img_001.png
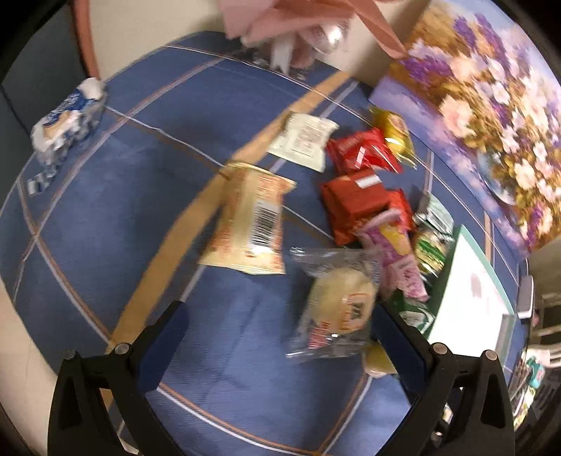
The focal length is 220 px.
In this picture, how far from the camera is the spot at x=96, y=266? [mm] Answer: 159 millimetres
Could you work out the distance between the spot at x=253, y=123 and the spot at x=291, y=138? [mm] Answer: 59 millimetres
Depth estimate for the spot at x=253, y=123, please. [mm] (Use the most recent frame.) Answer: 246 millimetres
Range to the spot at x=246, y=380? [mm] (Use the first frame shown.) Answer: 160 millimetres
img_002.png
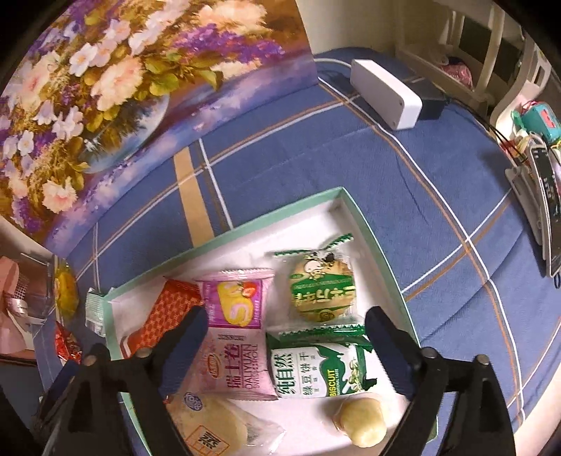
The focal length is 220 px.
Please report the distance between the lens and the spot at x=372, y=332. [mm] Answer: 93 millimetres
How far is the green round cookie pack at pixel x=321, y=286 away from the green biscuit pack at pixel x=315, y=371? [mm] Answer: 63 millimetres
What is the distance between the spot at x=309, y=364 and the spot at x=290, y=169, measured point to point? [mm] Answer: 183 millimetres
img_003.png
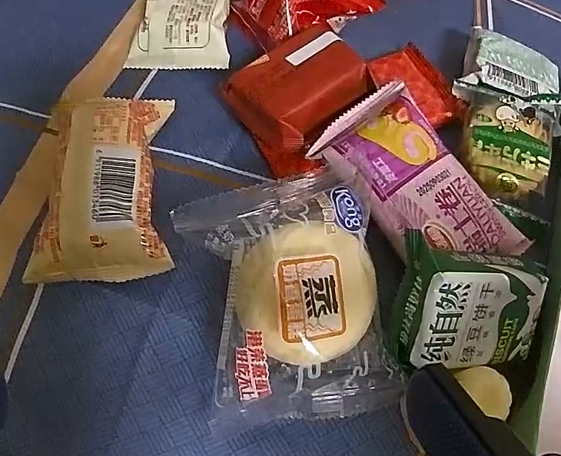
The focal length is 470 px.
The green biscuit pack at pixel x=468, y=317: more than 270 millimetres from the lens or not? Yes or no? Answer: No
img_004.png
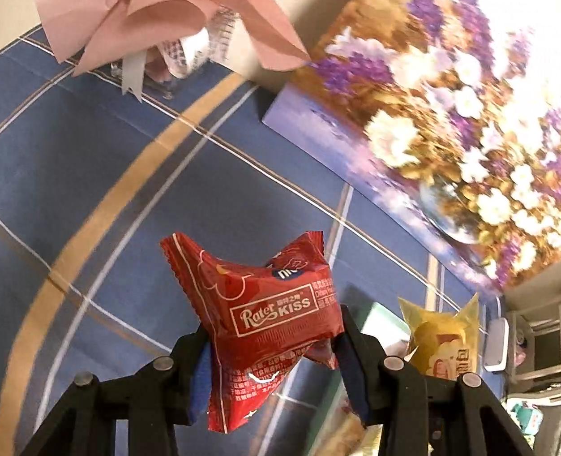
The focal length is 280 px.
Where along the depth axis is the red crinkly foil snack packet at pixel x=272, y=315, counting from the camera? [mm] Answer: 88 millimetres
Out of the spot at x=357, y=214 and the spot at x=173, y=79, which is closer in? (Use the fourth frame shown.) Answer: The spot at x=173, y=79
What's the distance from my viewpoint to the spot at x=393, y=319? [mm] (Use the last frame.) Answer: 302 millimetres
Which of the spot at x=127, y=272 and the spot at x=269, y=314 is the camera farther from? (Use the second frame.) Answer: The spot at x=127, y=272
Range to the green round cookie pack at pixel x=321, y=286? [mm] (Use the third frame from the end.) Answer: 152 millimetres
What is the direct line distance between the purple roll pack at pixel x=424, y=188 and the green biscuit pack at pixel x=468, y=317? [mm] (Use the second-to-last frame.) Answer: 60 millimetres
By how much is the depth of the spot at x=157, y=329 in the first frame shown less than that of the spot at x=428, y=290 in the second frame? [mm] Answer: 80 millimetres
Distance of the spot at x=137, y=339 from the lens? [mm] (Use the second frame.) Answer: 169 millimetres
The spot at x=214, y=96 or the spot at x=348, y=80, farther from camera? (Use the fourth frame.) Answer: The spot at x=214, y=96
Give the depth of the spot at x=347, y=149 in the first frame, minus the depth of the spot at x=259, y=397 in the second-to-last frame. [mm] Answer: 56 millimetres
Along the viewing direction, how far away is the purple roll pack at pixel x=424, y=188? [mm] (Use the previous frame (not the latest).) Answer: 200 millimetres
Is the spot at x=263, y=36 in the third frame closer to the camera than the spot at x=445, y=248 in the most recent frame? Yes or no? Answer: Yes
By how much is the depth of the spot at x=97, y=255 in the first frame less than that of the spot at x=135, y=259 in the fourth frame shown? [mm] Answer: 59 millimetres
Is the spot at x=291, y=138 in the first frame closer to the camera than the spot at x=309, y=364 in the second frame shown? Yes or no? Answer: No
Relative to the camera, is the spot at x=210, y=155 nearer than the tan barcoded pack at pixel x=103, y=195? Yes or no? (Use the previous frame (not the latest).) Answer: No
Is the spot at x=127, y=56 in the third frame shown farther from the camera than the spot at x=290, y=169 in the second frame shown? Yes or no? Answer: Yes
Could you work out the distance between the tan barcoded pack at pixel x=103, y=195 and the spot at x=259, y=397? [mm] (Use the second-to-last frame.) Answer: 105 millimetres
